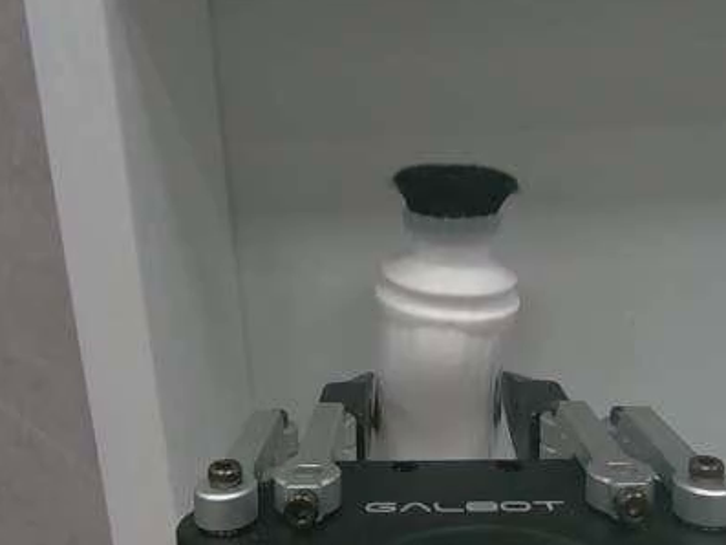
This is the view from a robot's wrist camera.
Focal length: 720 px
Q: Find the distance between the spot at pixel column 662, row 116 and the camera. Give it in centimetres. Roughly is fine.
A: 25cm
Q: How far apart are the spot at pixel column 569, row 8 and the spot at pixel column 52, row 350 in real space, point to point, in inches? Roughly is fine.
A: 9in
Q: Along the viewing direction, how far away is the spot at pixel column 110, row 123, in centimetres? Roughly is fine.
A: 16cm
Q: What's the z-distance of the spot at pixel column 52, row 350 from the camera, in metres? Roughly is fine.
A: 0.29m
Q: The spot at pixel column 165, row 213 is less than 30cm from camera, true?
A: yes
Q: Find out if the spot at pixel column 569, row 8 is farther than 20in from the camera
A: no
